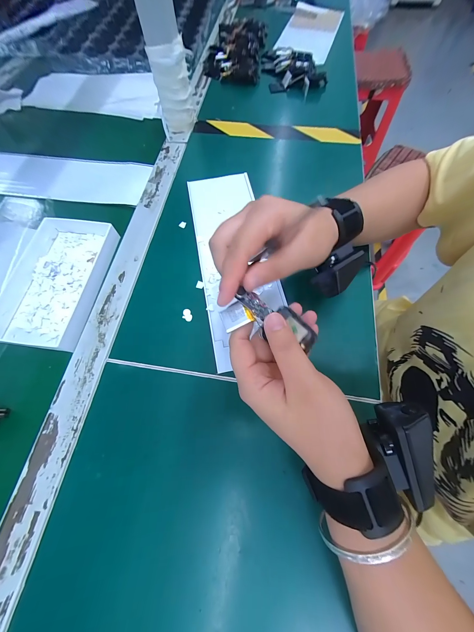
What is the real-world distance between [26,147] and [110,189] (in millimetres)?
290

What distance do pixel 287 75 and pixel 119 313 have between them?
562 mm

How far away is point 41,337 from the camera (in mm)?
273

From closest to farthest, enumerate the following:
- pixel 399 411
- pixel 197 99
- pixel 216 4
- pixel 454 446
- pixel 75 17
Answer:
1. pixel 399 411
2. pixel 454 446
3. pixel 197 99
4. pixel 75 17
5. pixel 216 4

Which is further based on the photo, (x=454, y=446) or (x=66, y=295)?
(x=66, y=295)

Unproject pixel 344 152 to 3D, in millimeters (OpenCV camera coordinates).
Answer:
(191, -290, 404)

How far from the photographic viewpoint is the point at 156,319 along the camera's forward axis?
0.27m

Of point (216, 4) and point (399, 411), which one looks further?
point (216, 4)

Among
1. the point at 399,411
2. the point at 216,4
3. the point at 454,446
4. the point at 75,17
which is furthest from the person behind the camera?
the point at 216,4

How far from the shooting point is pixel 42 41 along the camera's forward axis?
1.704 feet

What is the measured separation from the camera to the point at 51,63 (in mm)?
511

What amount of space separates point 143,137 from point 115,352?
0.47 metres

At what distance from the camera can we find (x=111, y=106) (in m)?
0.44

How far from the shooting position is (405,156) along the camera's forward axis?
0.86 meters

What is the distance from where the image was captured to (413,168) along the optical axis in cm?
27.0

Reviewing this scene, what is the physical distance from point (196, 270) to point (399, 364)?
285 mm

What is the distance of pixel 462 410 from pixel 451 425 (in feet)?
0.05

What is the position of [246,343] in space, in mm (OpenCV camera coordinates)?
(7, 21, 174)

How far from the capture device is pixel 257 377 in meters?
0.16

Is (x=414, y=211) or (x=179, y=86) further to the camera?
(x=179, y=86)

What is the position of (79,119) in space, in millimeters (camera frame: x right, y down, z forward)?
(-317, -395, 457)

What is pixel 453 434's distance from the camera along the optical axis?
0.20 meters

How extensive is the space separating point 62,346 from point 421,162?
0.47 meters
